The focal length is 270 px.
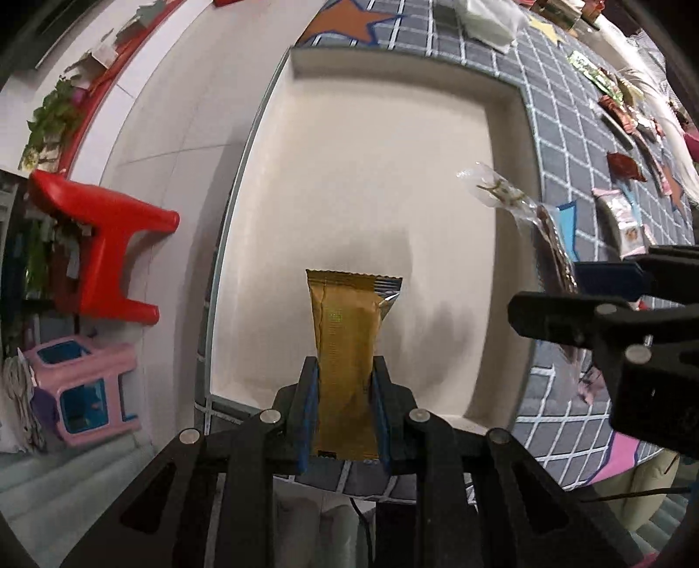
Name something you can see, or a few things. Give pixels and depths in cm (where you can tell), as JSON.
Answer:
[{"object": "red stool", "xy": [104, 244]}, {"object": "pink stool", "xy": [83, 388]}, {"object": "gold snack bar", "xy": [347, 349], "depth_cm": 11.3}, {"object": "shallow cream tray", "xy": [371, 174], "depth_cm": 18.0}]

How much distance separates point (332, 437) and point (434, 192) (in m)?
0.17

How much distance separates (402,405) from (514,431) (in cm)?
16.8

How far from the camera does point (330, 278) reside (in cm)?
11.6

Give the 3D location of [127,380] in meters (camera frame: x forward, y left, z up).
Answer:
(0.821, 0.933, -0.355)

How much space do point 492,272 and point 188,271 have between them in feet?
2.94

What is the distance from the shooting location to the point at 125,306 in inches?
25.79

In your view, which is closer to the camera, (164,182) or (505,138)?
(505,138)

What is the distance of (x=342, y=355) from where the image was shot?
11.3cm

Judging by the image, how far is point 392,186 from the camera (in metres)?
0.18

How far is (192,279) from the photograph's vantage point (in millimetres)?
795

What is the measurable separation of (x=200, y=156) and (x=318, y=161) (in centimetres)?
91.9

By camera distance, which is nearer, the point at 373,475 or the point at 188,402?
the point at 373,475

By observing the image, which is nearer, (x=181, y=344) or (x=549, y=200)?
(x=549, y=200)

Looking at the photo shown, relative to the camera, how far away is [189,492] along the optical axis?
0.05 metres

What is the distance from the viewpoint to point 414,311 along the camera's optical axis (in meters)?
0.18

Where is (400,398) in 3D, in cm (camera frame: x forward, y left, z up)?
(9.2, -2.0, -3.7)

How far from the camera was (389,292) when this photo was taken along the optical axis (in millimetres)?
116
